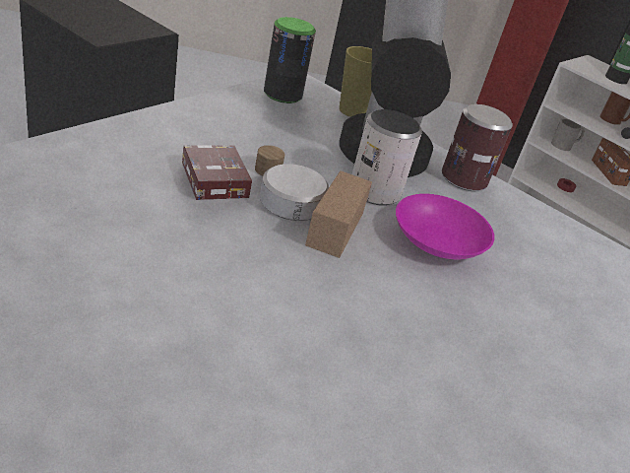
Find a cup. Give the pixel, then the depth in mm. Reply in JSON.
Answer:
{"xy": [356, 81], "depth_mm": 1043}

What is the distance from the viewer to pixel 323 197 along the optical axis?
2.549ft

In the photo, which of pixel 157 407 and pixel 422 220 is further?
pixel 422 220

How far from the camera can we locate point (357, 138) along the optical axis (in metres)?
0.952

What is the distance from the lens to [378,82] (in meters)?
0.878

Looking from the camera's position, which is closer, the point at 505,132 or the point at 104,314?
the point at 104,314

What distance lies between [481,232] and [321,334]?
0.297m

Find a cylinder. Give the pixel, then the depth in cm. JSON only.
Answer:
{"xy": [268, 158], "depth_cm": 86.7}

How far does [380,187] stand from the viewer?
2.832 feet

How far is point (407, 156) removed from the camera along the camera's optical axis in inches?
33.14

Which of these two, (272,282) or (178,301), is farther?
(272,282)

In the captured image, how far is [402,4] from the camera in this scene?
83.8 centimetres

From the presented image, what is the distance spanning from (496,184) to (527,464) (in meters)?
0.513

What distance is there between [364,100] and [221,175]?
351 mm

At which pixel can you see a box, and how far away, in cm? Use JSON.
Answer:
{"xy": [338, 214], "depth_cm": 75.5}

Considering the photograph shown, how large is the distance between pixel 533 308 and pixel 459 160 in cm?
26.9

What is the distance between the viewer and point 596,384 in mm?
684

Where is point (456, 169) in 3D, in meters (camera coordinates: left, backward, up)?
(-0.207, -0.952, 0.098)

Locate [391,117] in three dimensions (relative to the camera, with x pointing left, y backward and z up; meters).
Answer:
(-0.100, -0.853, 0.155)

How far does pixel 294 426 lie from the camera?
570mm
